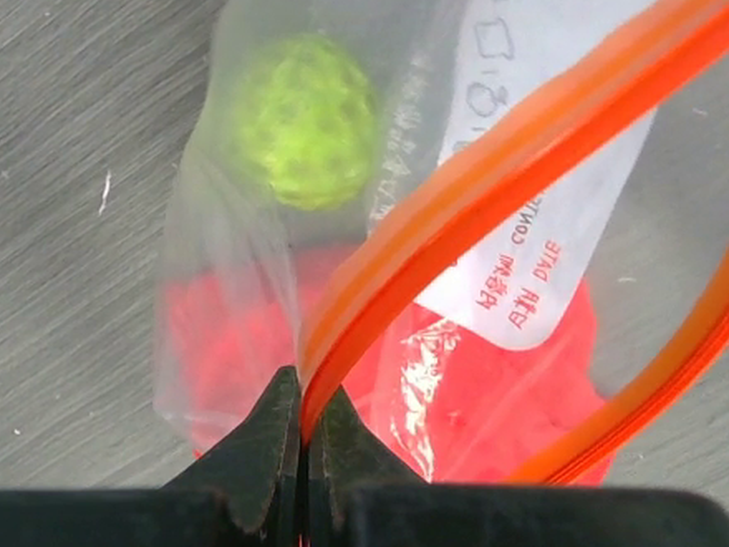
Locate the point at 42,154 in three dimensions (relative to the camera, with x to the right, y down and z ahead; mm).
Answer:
(-176, -65, 344)

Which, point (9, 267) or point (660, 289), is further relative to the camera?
point (660, 289)

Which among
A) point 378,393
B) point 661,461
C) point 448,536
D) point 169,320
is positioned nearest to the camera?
point 448,536

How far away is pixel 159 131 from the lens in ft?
1.134

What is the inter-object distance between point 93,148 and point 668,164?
0.312 m

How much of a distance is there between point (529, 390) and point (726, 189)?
15.4cm

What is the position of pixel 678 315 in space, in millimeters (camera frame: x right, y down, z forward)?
(180, 25, 387)

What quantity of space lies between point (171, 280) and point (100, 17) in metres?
0.143

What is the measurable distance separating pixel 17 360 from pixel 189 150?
0.538ft

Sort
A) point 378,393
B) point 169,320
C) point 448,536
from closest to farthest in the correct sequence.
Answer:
point 448,536
point 378,393
point 169,320

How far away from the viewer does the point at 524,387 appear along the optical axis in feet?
1.182

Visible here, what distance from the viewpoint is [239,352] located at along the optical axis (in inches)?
14.21

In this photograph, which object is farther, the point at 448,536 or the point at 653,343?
the point at 653,343

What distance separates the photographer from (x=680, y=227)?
376mm

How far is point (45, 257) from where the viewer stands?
1.169 feet

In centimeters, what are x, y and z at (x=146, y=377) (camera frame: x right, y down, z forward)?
(-13.0, 6.2, 37.5)

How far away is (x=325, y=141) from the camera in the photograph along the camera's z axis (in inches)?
13.36

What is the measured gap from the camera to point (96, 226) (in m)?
0.355

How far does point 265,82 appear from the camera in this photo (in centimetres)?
33.7

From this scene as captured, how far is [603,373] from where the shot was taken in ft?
1.285

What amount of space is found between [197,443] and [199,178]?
159mm

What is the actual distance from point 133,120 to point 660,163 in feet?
0.936
